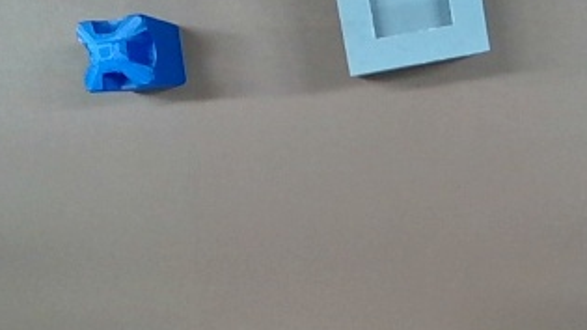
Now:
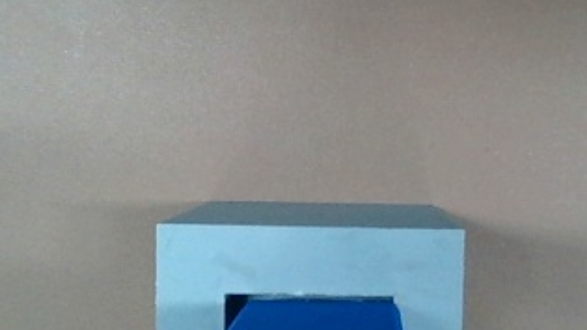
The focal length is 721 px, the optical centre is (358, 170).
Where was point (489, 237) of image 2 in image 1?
out of view
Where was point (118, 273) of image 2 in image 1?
[288, 6]
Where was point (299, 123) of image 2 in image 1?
out of view
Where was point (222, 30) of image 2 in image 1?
out of view
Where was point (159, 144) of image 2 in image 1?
out of view
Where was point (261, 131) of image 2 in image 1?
out of view
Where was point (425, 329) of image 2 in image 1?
out of view
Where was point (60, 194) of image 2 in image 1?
out of view
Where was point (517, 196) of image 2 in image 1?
out of view
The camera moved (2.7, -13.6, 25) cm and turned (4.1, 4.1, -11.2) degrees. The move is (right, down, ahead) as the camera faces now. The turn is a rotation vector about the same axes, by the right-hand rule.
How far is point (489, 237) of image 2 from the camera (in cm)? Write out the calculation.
Same point in image 1: out of view, so can't triangulate
Depth by eye ≈ 29.2 cm
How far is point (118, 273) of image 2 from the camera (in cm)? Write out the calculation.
Same point in image 1: (288, 6)
Lens distortion: small
Without the rotation = (288, 6) rotated by (-4.1, -4.1, 11.2) degrees = (265, 43)
Shift in y = 43 − 273 = -230 px
Pixels from centre = 43 − 170 = -127 px
Depth = (focal length × move down − pixels from centre × move ahead) / shift = (721 × (-13.6) − (-127) × 25) / (-230) = (-9805.6 − (-3175)) / (-230) = -6630.6 / (-230) = 28.8 cm
